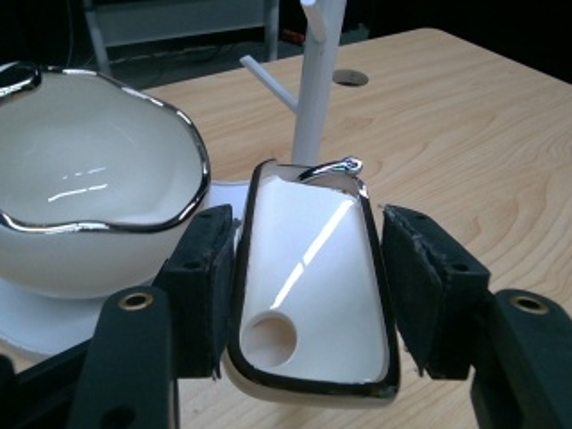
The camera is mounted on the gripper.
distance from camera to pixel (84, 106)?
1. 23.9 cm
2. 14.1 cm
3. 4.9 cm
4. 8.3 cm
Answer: 1
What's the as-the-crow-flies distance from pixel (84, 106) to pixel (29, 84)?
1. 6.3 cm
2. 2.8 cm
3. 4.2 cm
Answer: 1
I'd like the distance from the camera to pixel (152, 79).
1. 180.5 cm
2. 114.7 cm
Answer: 1
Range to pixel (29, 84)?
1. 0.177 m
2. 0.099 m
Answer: 1
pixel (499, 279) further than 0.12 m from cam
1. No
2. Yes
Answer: 2
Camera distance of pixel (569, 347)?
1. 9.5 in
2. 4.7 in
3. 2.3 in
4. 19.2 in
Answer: 3
